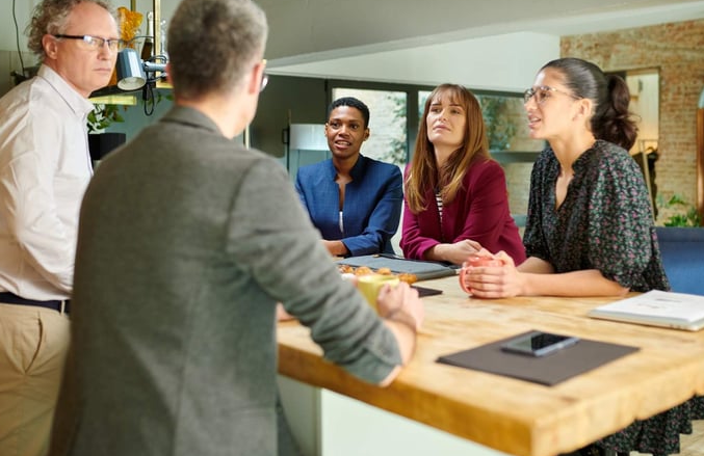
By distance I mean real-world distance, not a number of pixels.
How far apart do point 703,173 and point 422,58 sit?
11.8 ft

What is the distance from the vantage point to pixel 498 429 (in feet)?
3.99

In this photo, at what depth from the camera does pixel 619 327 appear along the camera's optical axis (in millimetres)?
1763

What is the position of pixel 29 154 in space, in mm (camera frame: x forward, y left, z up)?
(2156, 847, 194)

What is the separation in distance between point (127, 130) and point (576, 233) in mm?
4399

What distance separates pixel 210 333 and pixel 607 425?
2.11 ft

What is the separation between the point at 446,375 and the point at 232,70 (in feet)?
2.05

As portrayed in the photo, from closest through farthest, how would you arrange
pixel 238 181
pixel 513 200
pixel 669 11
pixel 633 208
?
1. pixel 238 181
2. pixel 633 208
3. pixel 669 11
4. pixel 513 200

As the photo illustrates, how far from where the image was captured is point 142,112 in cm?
598

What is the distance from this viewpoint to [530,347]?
154 cm

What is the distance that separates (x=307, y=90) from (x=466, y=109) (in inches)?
173

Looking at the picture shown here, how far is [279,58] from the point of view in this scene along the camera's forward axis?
6497 mm

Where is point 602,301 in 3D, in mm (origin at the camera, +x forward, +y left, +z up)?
(2088, -637, -188)

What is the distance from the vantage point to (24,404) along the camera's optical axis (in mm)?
2359

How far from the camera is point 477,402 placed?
126 centimetres

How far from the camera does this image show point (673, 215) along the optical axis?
9631mm

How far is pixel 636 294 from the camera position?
86.7 inches

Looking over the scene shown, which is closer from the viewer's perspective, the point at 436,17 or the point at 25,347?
the point at 25,347

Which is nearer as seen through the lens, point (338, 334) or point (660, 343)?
point (338, 334)

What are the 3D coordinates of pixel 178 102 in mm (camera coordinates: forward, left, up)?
(1346, 284, 206)

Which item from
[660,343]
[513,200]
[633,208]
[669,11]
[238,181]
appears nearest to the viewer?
[238,181]

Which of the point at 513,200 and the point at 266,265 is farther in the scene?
the point at 513,200

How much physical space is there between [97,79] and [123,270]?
1.34 meters
